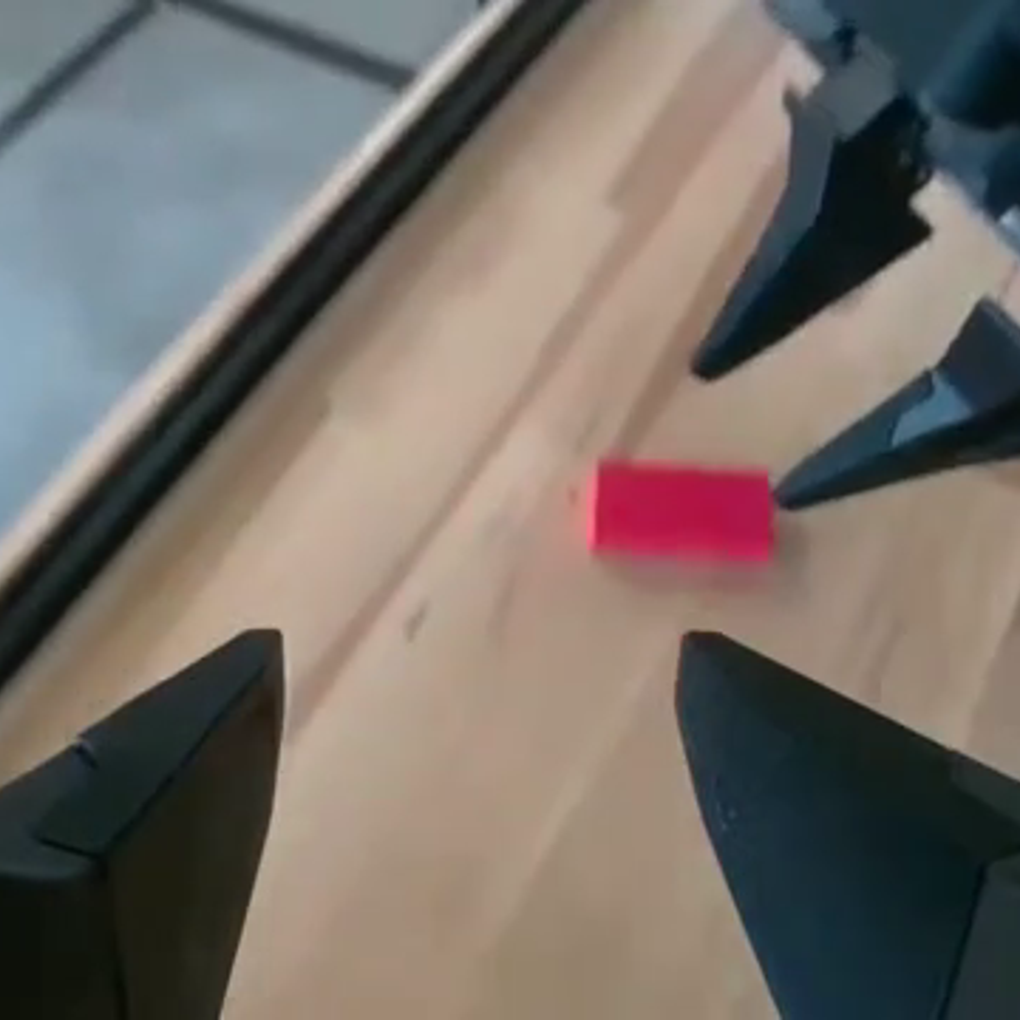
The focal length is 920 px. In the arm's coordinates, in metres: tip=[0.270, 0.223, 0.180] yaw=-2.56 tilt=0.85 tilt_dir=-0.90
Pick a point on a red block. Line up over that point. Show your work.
Red block: pixel (681, 511)
Going straight down, the gripper lands at: (515, 885)
Gap right in the image ≈ 0.065 m
Gap up in the image ≈ 0.119 m
Image right, in the arm's axes = (cos(yaw), sin(yaw)) = (cos(-2.56), sin(-2.56)) = (-0.836, -0.549)
Image up, in the arm's axes = (-sin(yaw), cos(yaw)) = (0.549, -0.836)
Move = gap right * image right + gap up * image up = 0.065 * (-0.836, -0.549) + 0.119 * (0.549, -0.836) = (0.011, -0.135) m
New position = tip + move = (0.270, 0.223) + (0.011, -0.135) = (0.281, 0.088) m
Length of the move = sqrt(0.011^2 + (-0.135)^2) = 0.135 m
Lined up before moving (within 0.02 m)? 0.135 >= 0.02, so no
